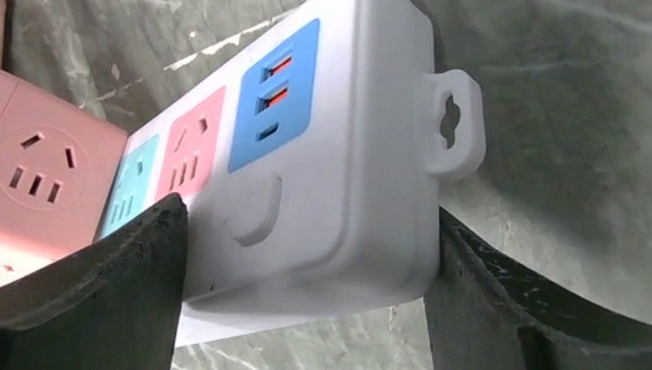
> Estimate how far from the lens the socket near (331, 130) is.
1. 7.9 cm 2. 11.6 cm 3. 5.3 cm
2. 11.6 cm
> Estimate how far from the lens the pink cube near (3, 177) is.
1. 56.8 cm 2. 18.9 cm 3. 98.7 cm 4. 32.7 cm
2. 18.9 cm
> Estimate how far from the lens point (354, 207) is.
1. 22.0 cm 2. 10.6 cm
2. 10.6 cm
